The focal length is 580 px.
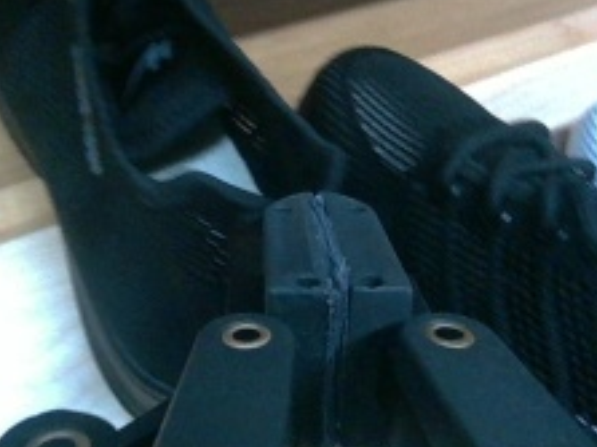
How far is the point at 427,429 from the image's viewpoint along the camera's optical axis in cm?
6.7

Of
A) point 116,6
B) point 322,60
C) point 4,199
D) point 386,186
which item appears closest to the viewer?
point 116,6

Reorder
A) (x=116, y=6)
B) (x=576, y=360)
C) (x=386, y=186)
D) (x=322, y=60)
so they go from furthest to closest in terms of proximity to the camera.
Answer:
(x=322, y=60) → (x=386, y=186) → (x=116, y=6) → (x=576, y=360)

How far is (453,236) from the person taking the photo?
190 millimetres

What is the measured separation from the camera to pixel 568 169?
0.184 m

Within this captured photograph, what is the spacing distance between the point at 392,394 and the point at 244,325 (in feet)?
0.077

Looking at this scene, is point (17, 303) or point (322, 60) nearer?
point (17, 303)

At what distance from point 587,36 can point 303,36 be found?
7.07 inches

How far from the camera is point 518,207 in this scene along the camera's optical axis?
0.581 ft

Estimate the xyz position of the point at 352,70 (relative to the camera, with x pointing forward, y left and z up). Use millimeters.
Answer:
(246, -22, 64)

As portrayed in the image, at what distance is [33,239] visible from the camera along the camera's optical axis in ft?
0.783

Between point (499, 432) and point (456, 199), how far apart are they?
138 mm

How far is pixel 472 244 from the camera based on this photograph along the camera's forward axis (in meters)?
0.185

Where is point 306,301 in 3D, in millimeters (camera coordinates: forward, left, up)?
(81, -1, -11)

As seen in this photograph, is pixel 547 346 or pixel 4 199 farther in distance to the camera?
pixel 4 199

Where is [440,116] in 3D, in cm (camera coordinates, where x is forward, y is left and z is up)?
(22.7, -5.4, 4.1)

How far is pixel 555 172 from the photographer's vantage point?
18.2cm

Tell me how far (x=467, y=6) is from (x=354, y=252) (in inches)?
12.91

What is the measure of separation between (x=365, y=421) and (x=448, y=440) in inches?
0.98

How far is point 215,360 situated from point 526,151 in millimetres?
160

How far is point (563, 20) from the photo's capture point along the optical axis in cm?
37.5

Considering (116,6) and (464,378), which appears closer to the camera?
(464,378)

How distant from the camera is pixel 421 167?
20.9 cm
